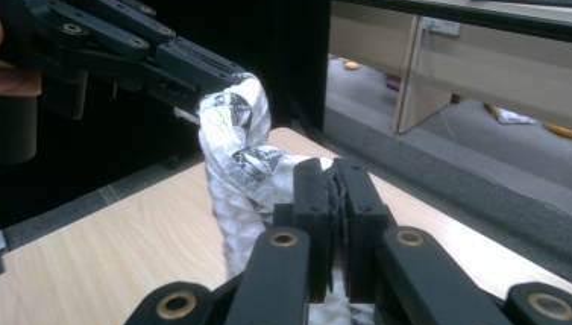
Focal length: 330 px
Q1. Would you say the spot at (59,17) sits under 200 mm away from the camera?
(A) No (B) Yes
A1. B

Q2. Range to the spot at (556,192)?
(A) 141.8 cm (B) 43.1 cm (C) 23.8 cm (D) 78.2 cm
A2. A

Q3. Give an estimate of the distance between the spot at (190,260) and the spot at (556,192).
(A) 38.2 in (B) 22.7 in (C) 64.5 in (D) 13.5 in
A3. C

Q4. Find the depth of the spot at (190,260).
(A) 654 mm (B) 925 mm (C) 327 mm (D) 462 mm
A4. D

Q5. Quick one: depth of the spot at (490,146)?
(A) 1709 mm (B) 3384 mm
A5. A

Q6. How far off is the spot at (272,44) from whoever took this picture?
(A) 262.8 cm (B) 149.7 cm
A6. B

